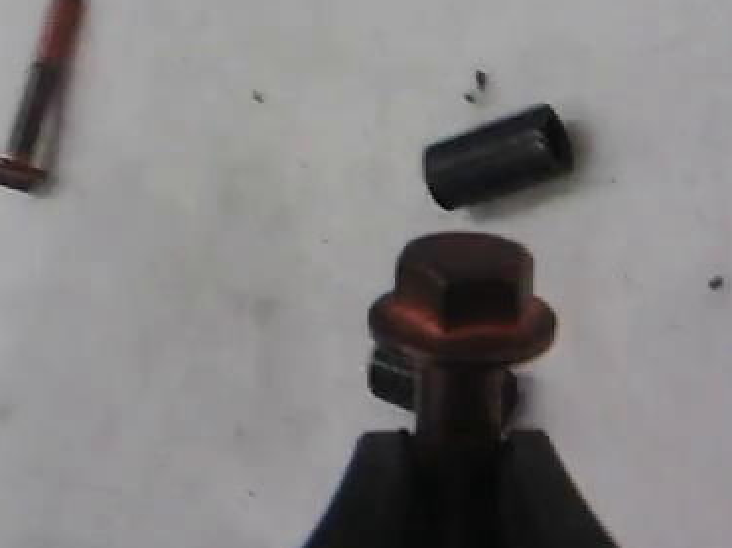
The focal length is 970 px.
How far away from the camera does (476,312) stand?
3.55 inches

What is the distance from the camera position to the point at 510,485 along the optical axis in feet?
0.309

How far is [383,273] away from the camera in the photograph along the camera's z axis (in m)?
0.265

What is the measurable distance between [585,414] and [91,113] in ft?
0.667

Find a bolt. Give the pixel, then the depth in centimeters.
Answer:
[458, 308], 9.0 centimeters

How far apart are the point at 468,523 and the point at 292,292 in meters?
0.191

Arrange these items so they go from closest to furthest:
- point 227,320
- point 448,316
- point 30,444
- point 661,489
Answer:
point 448,316, point 661,489, point 227,320, point 30,444

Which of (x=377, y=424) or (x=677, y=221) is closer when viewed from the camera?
(x=677, y=221)

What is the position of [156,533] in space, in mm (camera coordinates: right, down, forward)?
(-62, 77, 305)

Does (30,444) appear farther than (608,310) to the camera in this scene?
Yes

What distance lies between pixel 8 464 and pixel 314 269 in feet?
0.466

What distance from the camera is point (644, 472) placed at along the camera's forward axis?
0.716 ft

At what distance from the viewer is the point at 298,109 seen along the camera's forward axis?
0.286 metres

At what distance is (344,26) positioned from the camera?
0.278 m

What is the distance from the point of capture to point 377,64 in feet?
0.889

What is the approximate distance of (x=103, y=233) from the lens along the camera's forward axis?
331 mm

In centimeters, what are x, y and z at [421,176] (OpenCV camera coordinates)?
(1.5, -2.6, 25.9)

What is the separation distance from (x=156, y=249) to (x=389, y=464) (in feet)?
0.747
